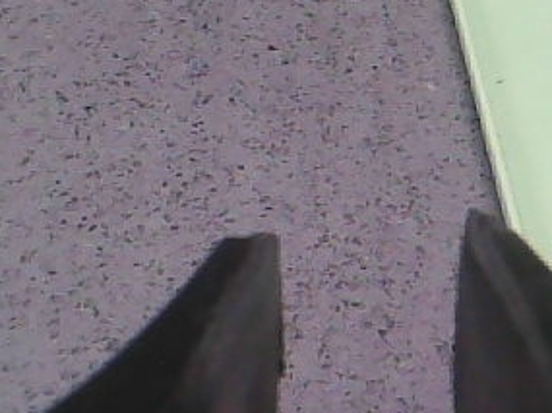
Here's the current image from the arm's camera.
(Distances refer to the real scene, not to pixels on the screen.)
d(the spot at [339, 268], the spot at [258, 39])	0.104 meters
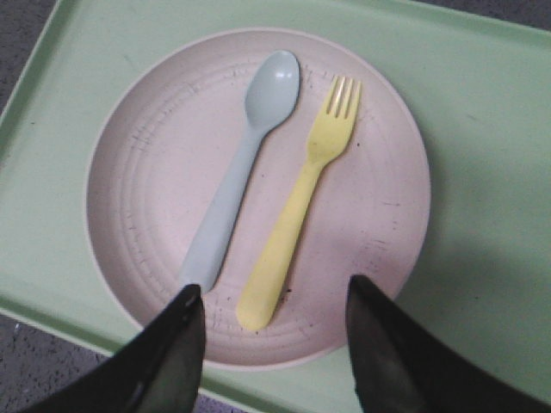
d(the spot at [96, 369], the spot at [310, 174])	0.195 meters
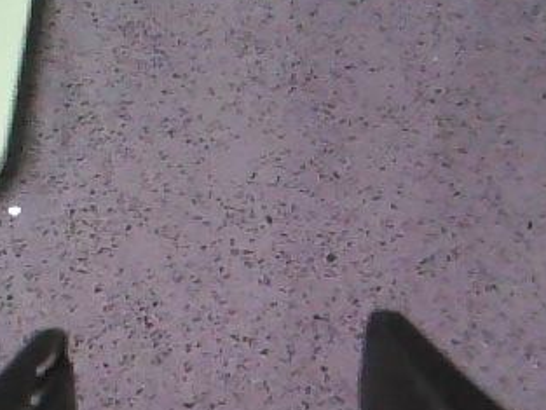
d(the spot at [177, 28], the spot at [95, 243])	0.115 meters
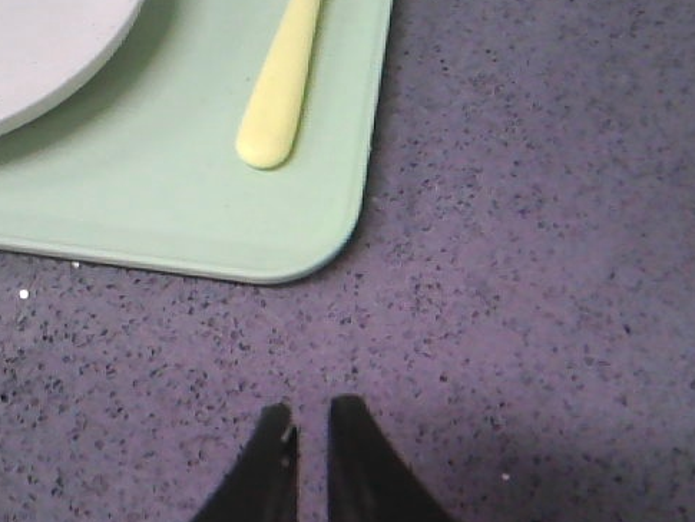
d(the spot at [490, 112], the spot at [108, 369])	0.181 meters
